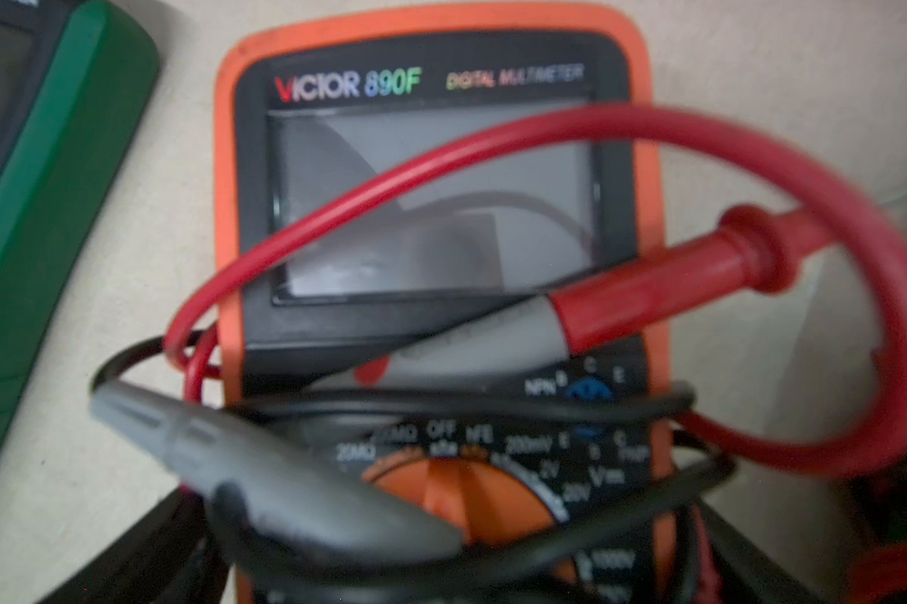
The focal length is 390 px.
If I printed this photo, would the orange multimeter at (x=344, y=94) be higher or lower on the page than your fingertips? higher
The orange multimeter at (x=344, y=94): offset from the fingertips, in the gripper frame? left by 1.6 cm, up by 8.0 cm, forward by 1.1 cm
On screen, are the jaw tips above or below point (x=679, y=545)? above
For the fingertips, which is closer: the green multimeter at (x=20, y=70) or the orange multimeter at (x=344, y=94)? orange multimeter
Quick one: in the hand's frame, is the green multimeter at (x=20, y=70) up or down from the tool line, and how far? up by 8.2 cm
